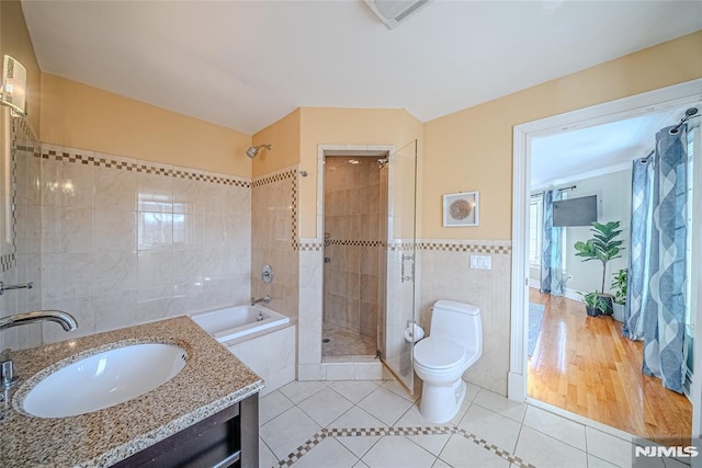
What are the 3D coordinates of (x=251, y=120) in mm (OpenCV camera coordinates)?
(-961, -1104, 2477)

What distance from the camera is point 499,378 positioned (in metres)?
2.03

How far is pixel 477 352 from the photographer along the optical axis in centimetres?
195

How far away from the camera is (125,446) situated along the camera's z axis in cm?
56

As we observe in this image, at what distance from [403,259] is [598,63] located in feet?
5.96

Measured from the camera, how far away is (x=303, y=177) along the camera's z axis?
2217 mm

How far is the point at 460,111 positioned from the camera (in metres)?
2.23

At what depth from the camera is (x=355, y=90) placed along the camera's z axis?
1.95 metres

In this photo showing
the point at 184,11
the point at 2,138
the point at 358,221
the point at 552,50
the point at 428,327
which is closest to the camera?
the point at 2,138

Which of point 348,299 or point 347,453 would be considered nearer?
point 347,453

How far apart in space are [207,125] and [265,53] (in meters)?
1.31

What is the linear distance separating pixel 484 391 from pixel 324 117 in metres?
2.62

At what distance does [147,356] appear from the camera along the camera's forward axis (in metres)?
1.08

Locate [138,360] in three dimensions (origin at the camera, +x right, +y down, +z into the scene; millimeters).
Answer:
(-885, 526, 1067)

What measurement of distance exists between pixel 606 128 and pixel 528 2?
7.26ft

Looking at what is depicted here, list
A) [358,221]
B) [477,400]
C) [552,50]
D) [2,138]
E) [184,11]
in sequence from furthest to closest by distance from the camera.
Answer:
[358,221], [477,400], [552,50], [184,11], [2,138]

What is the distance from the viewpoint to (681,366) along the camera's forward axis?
1943mm

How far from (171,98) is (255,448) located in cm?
250

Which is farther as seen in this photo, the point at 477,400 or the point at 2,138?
the point at 477,400

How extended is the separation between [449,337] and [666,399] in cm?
161

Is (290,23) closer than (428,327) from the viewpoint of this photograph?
Yes

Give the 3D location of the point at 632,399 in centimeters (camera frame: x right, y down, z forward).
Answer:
(211, 124, 192)

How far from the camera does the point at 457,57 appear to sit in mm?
1594
